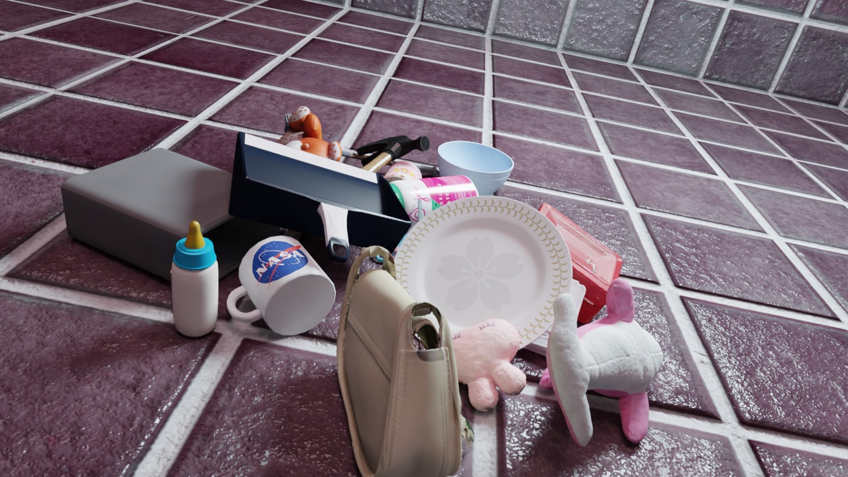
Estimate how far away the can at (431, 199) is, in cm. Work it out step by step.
Edges: (404, 209), (469, 178)
Real span ≈ 12.2 cm
Apparent span = √((469 − 404)² + (209 − 178)²) = 72 px
Focal length ≈ 610 px
Depth = focal length × real span ÷ apparent span = 610 × 12.2 ÷ 72 = 103.4 cm
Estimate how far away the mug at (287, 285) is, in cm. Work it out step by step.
Edges: (238, 269), (333, 304)
Real span ≈ 12.6 cm
Apparent span = √((333 − 238)² + (304 − 269)²) = 101 px
Depth = focal length × real span ÷ apparent span = 610 × 12.6 ÷ 101 = 76.1 cm
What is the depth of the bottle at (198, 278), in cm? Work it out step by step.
Edges: (195, 220), (195, 337)
Real span ≈ 13.3 cm
Apparent span = 337 − 220 = 117 px
Depth = focal length × real span ÷ apparent span = 610 × 13.3 ÷ 117 = 69.3 cm
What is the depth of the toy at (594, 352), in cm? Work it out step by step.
Edges: (626, 281), (626, 437)
Real span ≈ 18.4 cm
Apparent span = 437 − 281 = 156 px
Depth = focal length × real span ÷ apparent span = 610 × 18.4 ÷ 156 = 71.9 cm
